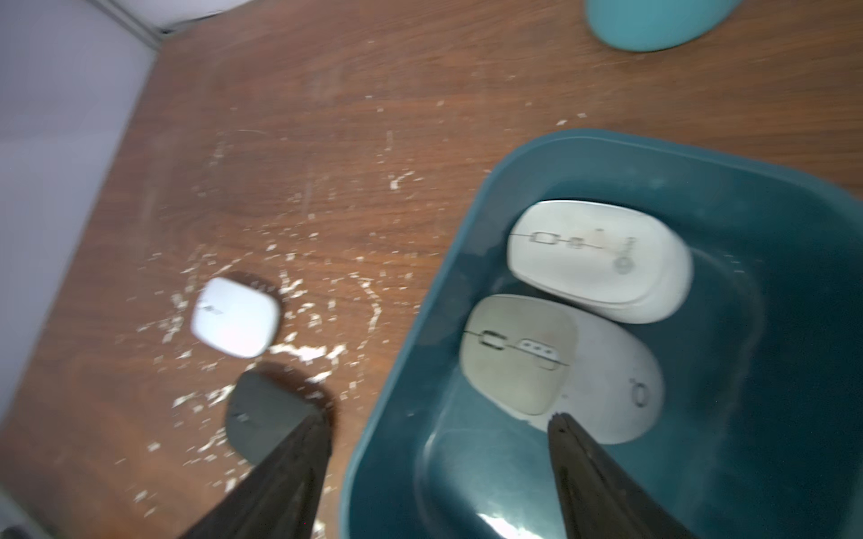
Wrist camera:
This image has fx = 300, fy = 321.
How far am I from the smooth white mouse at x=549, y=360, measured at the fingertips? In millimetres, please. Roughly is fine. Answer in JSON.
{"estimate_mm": 84}
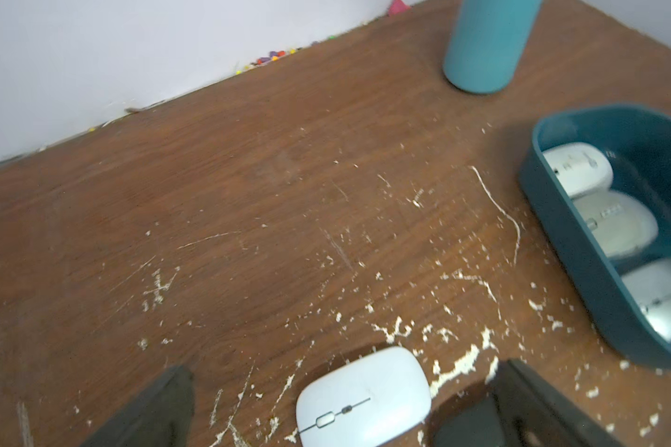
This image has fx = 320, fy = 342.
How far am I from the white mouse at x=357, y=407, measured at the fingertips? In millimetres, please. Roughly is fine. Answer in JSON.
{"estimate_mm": 185}
